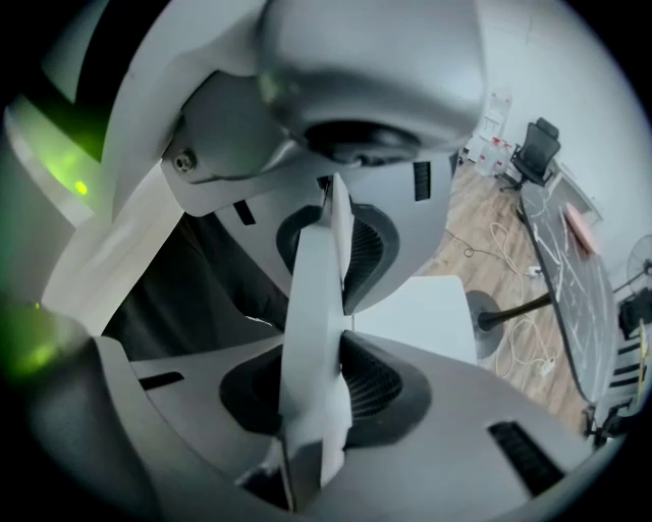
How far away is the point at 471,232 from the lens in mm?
1000

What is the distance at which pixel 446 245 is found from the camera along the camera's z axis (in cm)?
97.8

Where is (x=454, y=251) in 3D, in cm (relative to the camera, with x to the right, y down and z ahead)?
(91.7, -5.9, 94.5)

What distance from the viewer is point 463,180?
1.342 m

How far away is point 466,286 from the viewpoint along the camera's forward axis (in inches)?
31.82

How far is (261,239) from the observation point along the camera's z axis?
0.097 meters

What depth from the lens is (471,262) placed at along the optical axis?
883mm

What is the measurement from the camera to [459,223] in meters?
1.055

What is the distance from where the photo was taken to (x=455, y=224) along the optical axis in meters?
1.055

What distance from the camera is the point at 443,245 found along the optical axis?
3.224 feet
